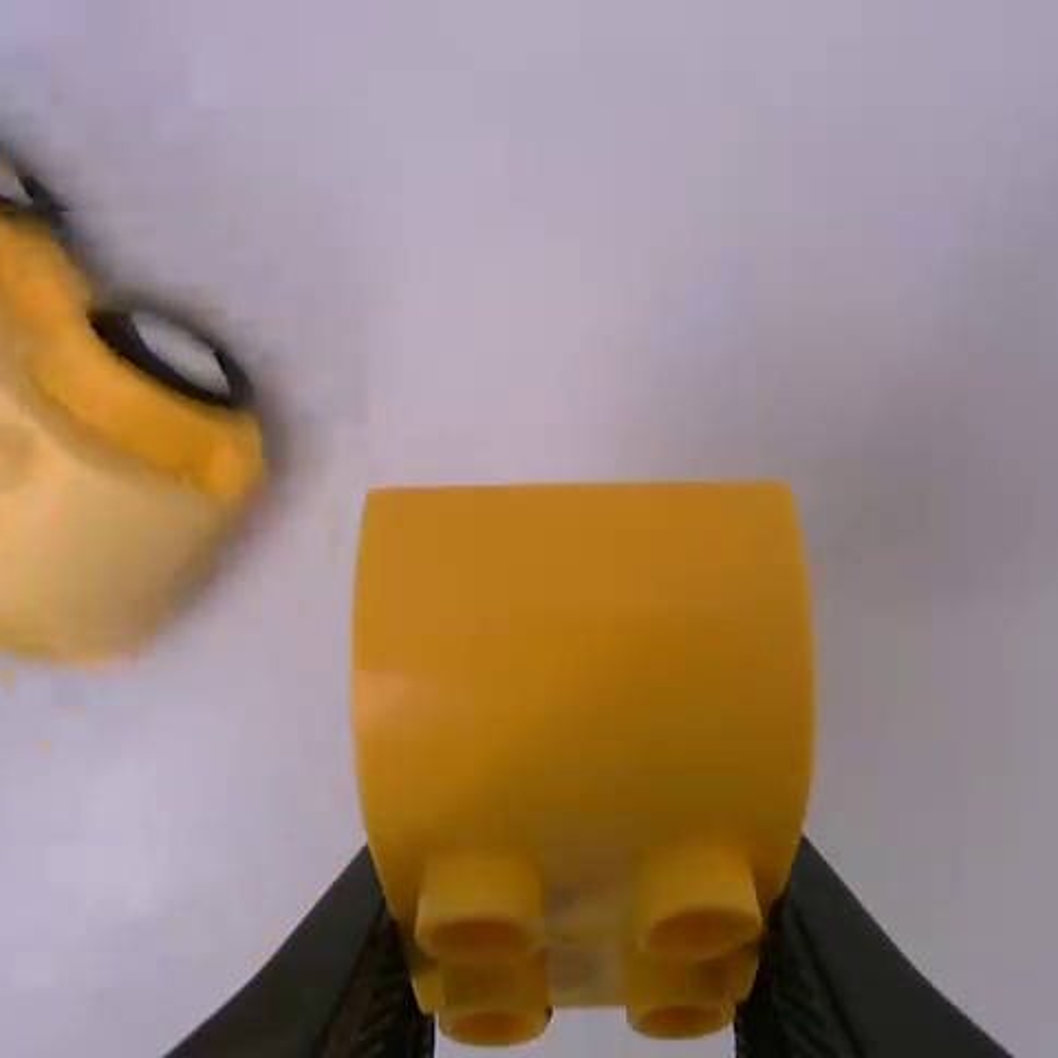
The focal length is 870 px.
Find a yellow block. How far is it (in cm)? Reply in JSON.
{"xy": [587, 655], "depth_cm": 6.5}
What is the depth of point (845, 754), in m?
0.149
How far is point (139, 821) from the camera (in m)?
0.174
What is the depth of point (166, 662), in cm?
16.7
